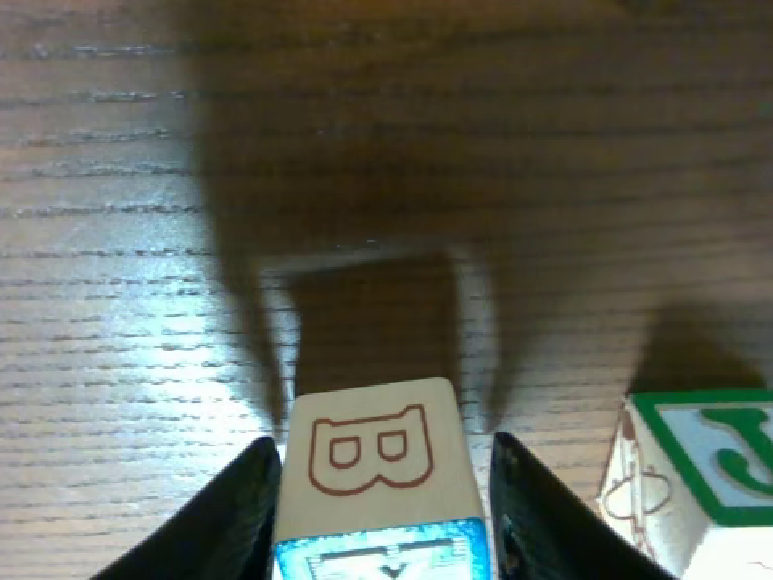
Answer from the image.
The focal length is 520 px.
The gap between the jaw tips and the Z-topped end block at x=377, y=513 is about 0.9 in.
